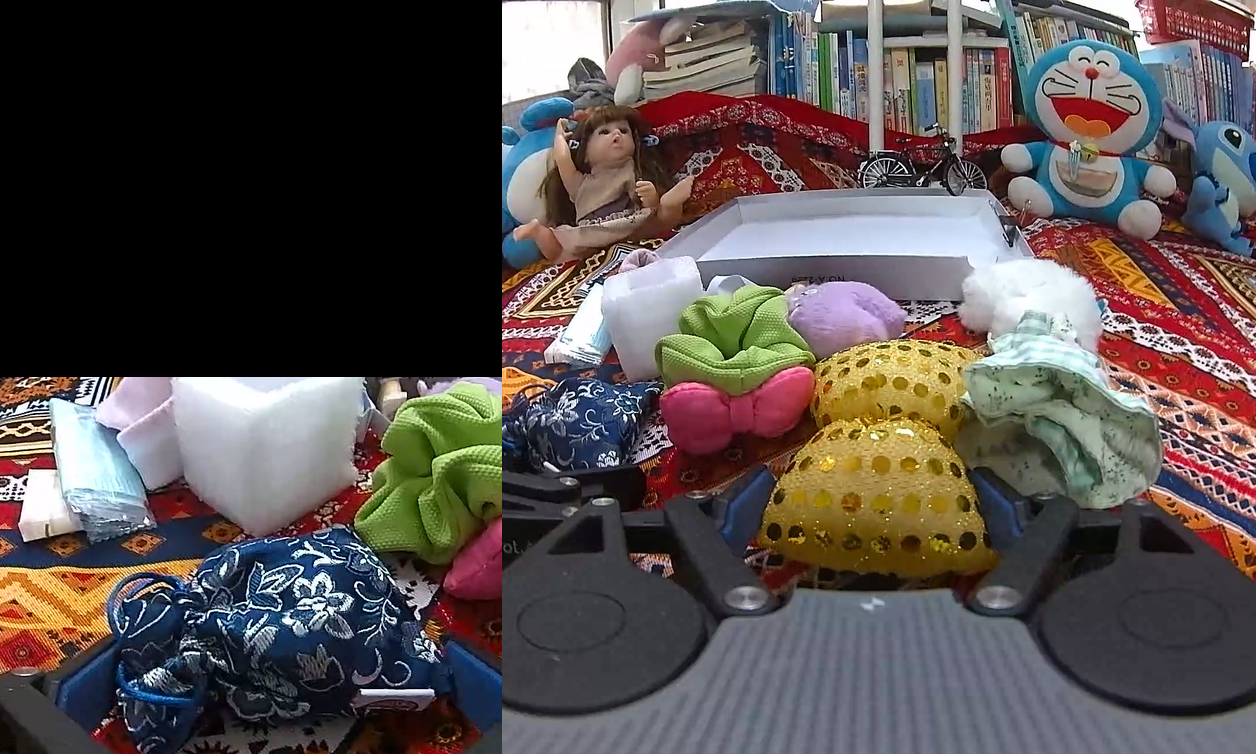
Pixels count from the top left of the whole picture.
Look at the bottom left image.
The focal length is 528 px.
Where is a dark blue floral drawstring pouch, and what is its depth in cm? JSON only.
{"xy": [279, 627], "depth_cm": 12.9}
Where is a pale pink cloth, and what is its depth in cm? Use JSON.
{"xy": [154, 407], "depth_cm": 21.8}
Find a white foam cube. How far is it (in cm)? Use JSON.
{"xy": [266, 436], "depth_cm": 18.3}
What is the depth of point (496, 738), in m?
0.072
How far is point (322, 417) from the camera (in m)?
0.191
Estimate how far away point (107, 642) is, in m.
0.125
